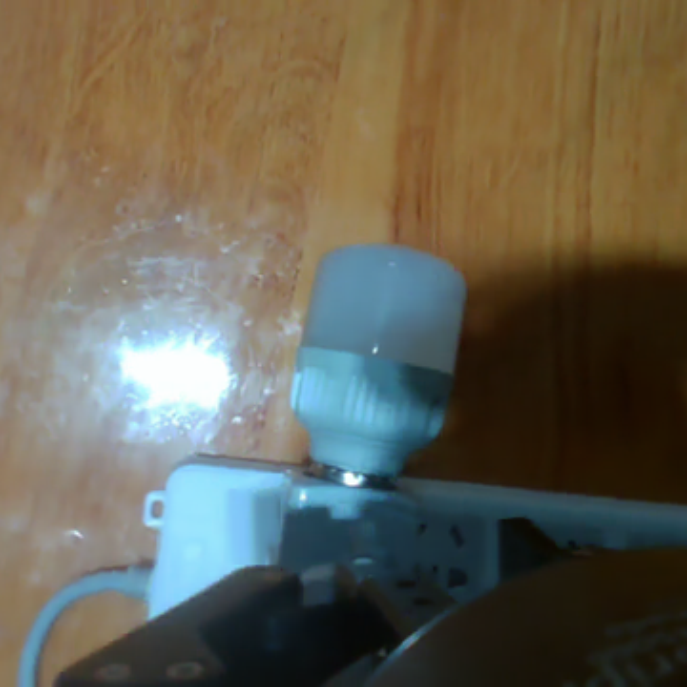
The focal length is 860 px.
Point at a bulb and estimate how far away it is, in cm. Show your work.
Location: (384, 315)
Edges: (355, 486), (395, 247)
Size in the image = √((395 - 355)² + (486 - 247)²) = 242 px
Actual size ≈ 7.2 cm
Distance from the camera = focal length · actual size / size in the image = 860 · 7.2 / 242 = 25.6 cm
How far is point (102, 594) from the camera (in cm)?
33.6
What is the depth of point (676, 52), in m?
0.348
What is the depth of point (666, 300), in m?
0.346
